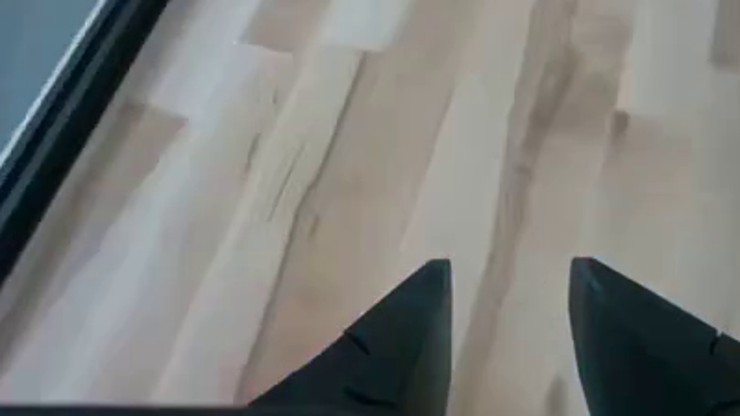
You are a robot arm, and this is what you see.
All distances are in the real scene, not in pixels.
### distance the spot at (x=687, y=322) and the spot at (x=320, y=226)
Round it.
About 25 cm.

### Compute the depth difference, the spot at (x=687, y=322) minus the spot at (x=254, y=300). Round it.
About -23 cm.

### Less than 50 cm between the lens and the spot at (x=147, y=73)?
Yes.

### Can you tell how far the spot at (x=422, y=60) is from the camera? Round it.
About 34 cm.

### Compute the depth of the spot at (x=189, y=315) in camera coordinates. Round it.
About 31 cm.

